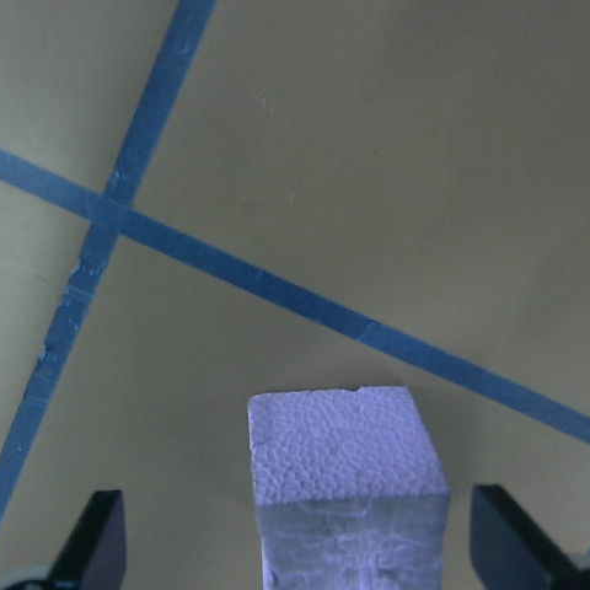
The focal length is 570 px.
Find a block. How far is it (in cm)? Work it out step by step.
Pixel: (350, 488)
Edge pixels: (255, 497), (446, 485)
Apparent size = √((446 - 255)² + (497 - 485)²) = 191 px
Real size ≈ 5.4 cm
Distance = focal length · real size / apparent size = 570 · 5.4 / 191 = 16.1 cm
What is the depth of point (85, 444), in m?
0.226
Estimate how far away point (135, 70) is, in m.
0.174
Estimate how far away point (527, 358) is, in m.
0.208
